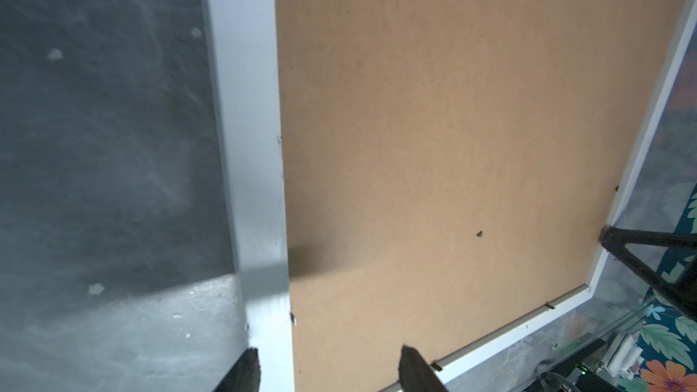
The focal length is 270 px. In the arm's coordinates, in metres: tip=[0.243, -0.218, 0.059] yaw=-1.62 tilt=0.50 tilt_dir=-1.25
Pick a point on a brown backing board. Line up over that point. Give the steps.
Brown backing board: pixel (465, 87)
Going straight down, the gripper lands at: (298, 310)
Offset right in the image ≈ 0.083 m
Offset up in the image ≈ 0.092 m
Image right, in the arm's axes = (cos(yaw), sin(yaw)) = (cos(-1.62), sin(-1.62)) = (-0.049, -0.999)
Image up, in the arm's axes = (-sin(yaw), cos(yaw)) = (0.999, -0.049)
Move = offset right × image right + offset up × image up = 0.083 × (-0.049, -0.999) + 0.092 × (0.999, -0.049) = (0.088, -0.087) m
Goal = tip + move = (0.243, -0.218) + (0.088, -0.087) = (0.331, -0.305) m
Length of the move = √(0.088² + (-0.087)²) = 0.124 m
Lined up before moving (within 0.02 m)? 0.124 ≥ 0.02, so no
